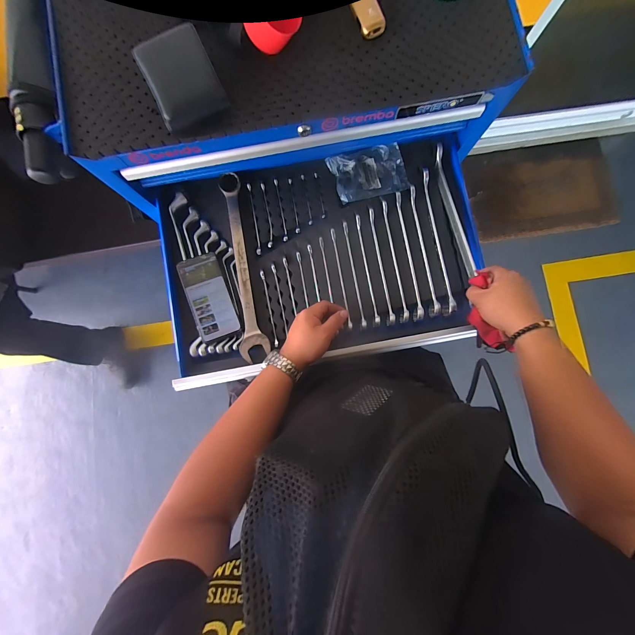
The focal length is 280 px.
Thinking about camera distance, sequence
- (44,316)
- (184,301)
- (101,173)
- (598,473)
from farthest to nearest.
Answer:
(44,316) > (184,301) > (101,173) > (598,473)

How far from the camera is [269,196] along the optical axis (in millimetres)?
562

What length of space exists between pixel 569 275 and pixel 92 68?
1.763 m

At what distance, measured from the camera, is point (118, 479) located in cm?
131.8

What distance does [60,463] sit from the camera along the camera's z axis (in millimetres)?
1353

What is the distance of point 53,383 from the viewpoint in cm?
135.9

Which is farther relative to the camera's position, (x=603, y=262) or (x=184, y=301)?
(x=603, y=262)

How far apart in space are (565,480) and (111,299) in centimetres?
161.6

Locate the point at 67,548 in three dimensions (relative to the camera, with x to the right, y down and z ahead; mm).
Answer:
(-1183, 1093, 1342)

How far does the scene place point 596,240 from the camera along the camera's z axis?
132.5 centimetres

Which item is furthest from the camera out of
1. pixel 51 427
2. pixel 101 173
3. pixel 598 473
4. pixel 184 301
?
pixel 51 427

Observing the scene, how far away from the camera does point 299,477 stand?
181 millimetres

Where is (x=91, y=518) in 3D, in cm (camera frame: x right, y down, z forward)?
(-101.0, 89.6, 126.5)

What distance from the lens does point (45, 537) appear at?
4.388 feet

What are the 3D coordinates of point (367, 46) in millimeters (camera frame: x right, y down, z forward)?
(73, -392, 410)

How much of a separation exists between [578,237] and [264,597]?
177.1 cm

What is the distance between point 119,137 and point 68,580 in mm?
1835

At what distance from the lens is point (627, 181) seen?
1.430m

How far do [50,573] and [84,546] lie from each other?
242 millimetres

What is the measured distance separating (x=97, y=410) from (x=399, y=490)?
1.642m

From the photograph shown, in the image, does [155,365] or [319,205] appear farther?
[155,365]

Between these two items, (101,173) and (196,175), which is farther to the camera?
(196,175)

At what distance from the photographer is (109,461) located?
1322 millimetres
